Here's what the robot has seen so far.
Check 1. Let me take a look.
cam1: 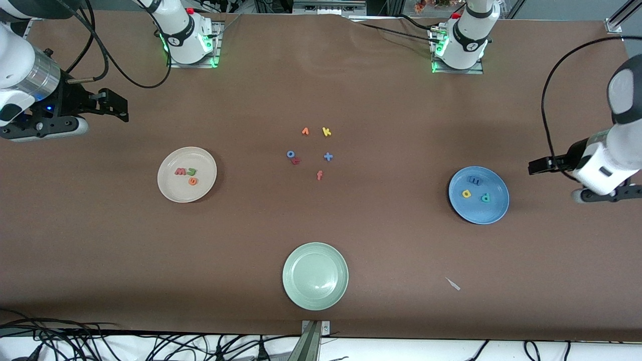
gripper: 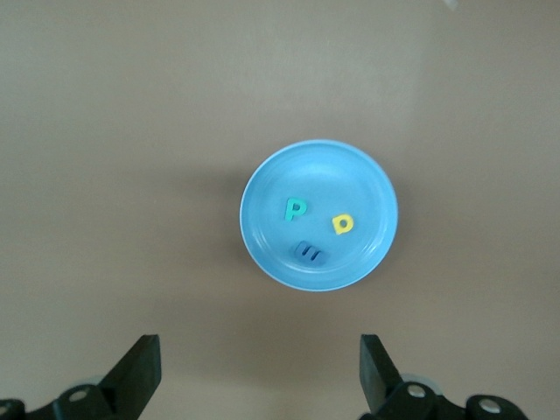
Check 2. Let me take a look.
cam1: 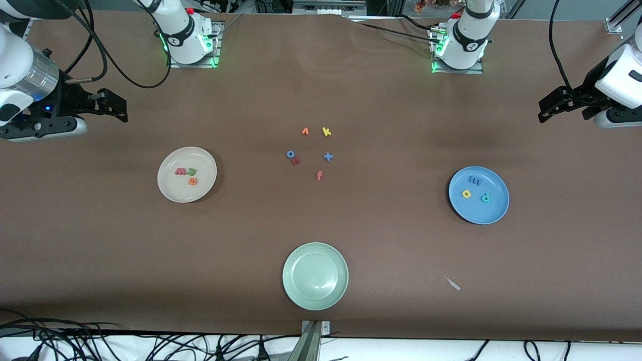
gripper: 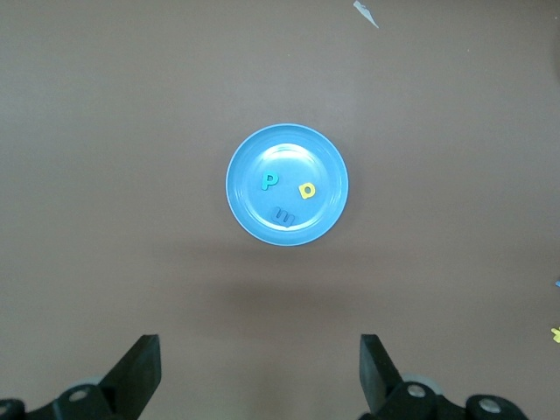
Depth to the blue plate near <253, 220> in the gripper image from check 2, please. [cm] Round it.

Estimated at 56 centimeters.

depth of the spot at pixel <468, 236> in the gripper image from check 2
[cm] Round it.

Estimated at 57 centimeters.

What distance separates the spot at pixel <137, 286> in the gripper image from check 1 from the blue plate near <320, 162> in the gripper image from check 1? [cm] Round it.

Just about 31 centimeters.

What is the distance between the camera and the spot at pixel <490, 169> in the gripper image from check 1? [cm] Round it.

Estimated at 43 centimeters.

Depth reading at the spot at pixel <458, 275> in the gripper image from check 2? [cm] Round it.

The depth is 58 centimeters.

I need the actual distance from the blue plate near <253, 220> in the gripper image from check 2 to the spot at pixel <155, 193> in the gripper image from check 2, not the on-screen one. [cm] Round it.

That's roughly 17 centimeters.

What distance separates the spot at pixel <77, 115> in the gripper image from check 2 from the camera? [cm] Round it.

Estimated at 56 centimeters.

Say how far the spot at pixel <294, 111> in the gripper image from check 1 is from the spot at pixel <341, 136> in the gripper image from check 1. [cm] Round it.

About 7 centimeters.

